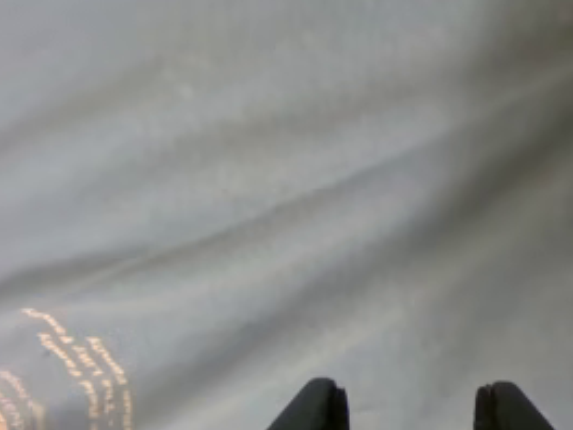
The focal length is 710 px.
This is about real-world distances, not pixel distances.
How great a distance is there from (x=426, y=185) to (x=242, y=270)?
0.070m

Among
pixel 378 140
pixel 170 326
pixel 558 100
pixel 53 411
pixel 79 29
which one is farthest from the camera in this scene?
pixel 53 411

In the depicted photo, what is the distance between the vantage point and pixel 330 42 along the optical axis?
0.192 m

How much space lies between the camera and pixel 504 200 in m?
0.191

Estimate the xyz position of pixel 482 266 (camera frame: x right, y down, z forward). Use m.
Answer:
(0.058, 0.015, 0.202)

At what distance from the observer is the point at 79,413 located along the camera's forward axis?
293mm

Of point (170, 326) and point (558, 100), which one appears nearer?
point (558, 100)

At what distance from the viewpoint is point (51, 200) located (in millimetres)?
253

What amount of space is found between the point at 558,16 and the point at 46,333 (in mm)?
214

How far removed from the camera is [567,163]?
0.180 meters

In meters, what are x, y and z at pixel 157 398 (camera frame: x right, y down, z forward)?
(-0.045, 0.066, 0.275)

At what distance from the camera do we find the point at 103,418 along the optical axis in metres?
0.289

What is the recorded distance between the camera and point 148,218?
0.241 metres

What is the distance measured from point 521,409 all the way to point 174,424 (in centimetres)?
21.5

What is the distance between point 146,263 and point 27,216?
4.6 centimetres

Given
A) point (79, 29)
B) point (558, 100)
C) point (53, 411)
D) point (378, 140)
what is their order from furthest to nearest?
point (53, 411)
point (79, 29)
point (378, 140)
point (558, 100)

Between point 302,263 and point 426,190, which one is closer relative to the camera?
point 426,190

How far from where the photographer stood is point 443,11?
17.6 cm

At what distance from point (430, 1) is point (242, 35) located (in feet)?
0.182

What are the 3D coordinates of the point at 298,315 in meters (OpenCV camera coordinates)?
(0.005, 0.032, 0.235)

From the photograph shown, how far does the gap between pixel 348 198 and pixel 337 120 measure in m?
0.024

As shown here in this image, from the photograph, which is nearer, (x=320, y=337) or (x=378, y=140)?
(x=378, y=140)

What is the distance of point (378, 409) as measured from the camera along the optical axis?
0.239 m
